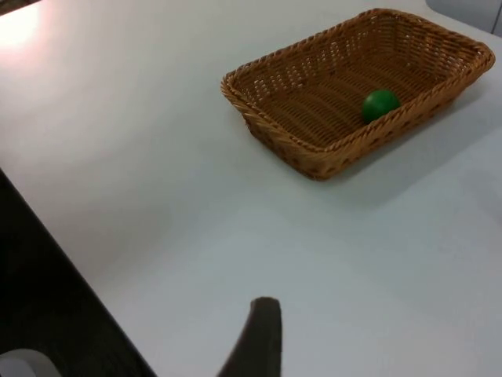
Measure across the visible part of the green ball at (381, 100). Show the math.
True size ≈ 4.1 cm
Opposite edges: (362, 112), (394, 94)
Apparent size = √((394 − 362)² + (112 − 94)²) = 37 px
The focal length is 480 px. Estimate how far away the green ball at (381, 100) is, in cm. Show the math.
Depth = focal length × true size ÷ apparent size = 480 × 4.1 ÷ 37 = 53.2 cm
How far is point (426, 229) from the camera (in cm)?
48.9
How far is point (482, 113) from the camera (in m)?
0.608
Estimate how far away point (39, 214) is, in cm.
52.5
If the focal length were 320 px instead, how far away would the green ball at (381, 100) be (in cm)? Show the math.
Depth = focal length × true size ÷ apparent size = 320 × 4.1 ÷ 37 = 35.5 cm
